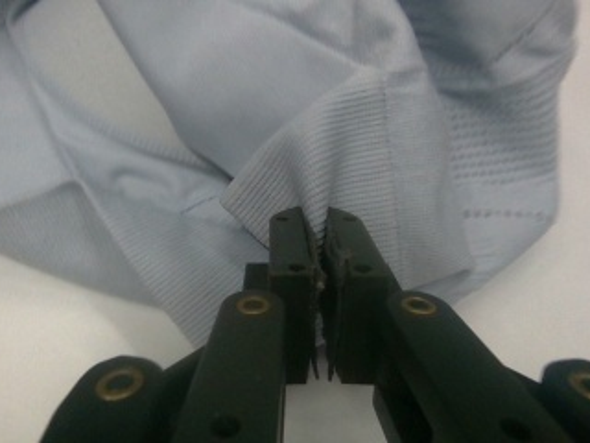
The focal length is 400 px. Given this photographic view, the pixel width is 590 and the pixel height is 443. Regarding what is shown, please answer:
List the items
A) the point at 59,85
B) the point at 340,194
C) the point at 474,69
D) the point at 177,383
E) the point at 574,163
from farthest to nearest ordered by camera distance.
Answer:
the point at 574,163, the point at 59,85, the point at 474,69, the point at 340,194, the point at 177,383

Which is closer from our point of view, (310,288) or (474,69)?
(310,288)

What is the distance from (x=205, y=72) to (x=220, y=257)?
0.212ft

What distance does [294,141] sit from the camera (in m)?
0.109

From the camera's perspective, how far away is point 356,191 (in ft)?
0.385

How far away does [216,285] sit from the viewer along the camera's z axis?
0.132m

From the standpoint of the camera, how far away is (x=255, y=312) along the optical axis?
0.070m

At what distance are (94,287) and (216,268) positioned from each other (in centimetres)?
4.2

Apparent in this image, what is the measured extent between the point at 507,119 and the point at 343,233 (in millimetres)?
102

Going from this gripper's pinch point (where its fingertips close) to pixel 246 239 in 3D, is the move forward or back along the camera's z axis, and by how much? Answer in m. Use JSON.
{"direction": "forward", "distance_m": 0.041}

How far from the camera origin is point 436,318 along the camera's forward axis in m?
0.069

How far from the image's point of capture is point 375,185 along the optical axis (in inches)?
4.62

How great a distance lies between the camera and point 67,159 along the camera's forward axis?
0.542 feet

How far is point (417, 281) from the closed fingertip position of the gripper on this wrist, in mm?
48

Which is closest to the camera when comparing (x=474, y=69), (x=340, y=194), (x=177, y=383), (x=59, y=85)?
(x=177, y=383)

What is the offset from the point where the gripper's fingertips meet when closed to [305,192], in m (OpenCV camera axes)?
(0.000, -0.014, 0.000)

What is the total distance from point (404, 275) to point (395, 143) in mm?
43

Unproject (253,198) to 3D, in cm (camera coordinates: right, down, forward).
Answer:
(-1.3, -0.7, 12.6)

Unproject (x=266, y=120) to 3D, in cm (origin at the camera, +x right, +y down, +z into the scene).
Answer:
(-0.9, -3.2, 12.8)

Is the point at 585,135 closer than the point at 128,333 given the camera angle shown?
No

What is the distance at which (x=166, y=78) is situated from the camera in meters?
0.145

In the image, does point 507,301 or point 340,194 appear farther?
point 507,301

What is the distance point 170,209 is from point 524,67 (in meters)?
0.140

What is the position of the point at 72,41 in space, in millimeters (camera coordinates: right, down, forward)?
(-104, -84, 180)

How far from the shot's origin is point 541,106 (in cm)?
15.1

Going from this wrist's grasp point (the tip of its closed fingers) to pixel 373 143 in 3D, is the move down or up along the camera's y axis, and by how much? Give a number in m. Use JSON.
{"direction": "up", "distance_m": 0.028}

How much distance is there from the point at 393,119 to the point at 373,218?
3.0 centimetres
